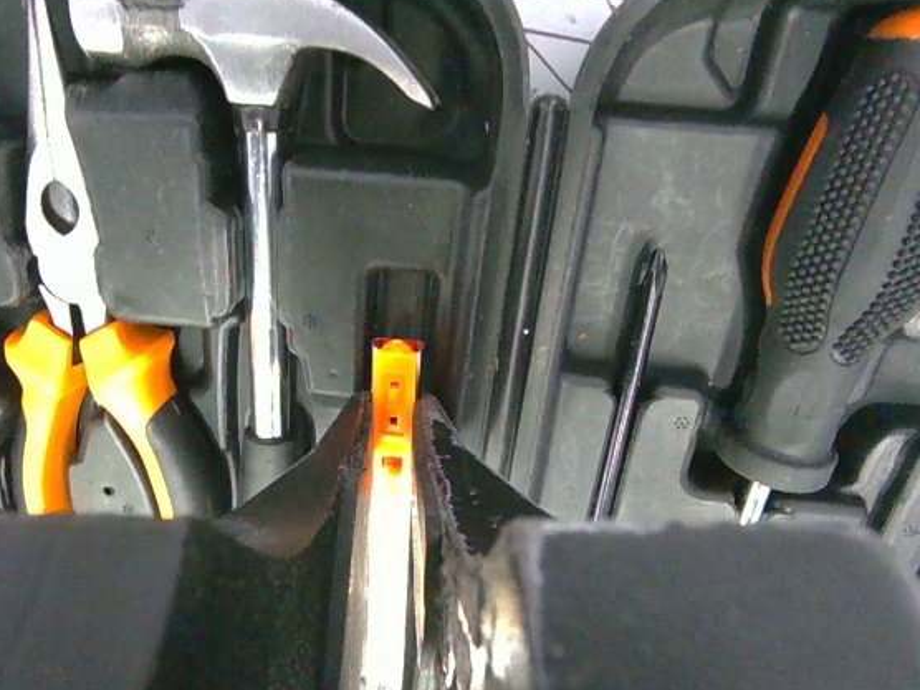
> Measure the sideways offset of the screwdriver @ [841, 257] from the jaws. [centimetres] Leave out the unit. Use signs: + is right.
+8.3
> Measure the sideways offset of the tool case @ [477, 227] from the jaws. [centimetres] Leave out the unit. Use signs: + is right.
+1.7
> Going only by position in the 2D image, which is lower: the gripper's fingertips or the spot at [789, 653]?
the spot at [789, 653]
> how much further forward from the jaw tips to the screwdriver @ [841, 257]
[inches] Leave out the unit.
0.2
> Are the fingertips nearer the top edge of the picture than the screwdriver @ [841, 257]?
no
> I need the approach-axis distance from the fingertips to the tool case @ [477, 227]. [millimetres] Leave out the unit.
16
